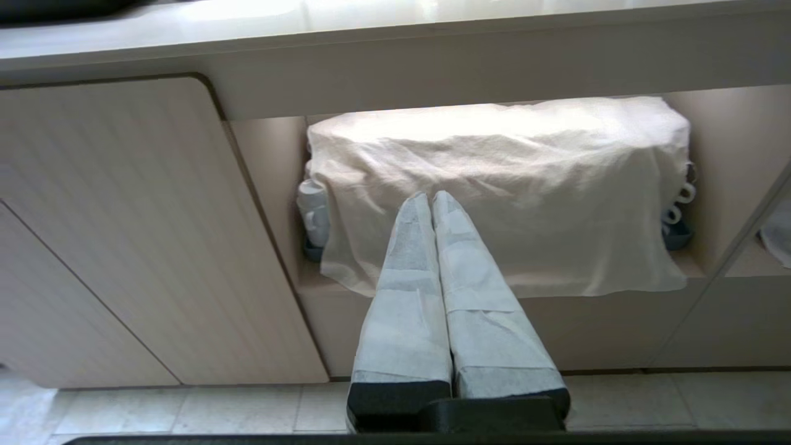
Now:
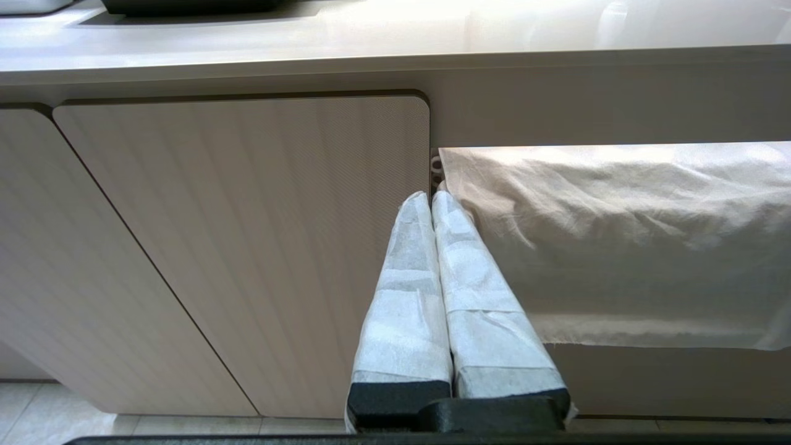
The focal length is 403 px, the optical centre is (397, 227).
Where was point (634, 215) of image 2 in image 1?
[467, 180]
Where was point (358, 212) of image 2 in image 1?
[186, 180]
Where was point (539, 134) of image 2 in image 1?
[309, 105]
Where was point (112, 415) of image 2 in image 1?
[52, 391]
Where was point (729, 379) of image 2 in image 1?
[583, 329]
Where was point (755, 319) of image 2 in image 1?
[582, 269]
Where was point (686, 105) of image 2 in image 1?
[415, 75]
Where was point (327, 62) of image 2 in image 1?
[114, 54]
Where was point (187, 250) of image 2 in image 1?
[60, 221]
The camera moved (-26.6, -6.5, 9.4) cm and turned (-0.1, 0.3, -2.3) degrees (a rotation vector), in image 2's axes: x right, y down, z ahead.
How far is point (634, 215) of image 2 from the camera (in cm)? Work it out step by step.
Same point in image 1: (467, 180)
Lens distortion: small
With the camera's turn undone = (467, 180) rotated by (0.1, -0.3, 2.3) degrees = (467, 182)
Shift in x = 467 - 634 = -167 px
Pixels from centre = 467 - 397 = 70 px
Depth = (focal length * move right - pixels from centre * move ahead) / shift = (403 * (-26.6) - 70 * 9.4) / (-167) = (-10719.8 - 658) / (-167) = -11377.8 / (-167) = 68.1 cm
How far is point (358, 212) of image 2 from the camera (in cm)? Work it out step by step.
Same point in image 1: (186, 180)
Lens distortion: small
With the camera's turn undone = (186, 180) rotated by (0.1, -0.3, 2.3) degrees = (185, 171)
Shift in x = 185 - 358 = -173 px
Pixels from centre = 185 - 397 = -212 px
Depth = (focal length * move right - pixels from centre * move ahead) / shift = (403 * (-26.6) - (-212) * 9.4) / (-173) = (-10719.8 - (-1992.8)) / (-173) = -8727 / (-173) = 50.4 cm
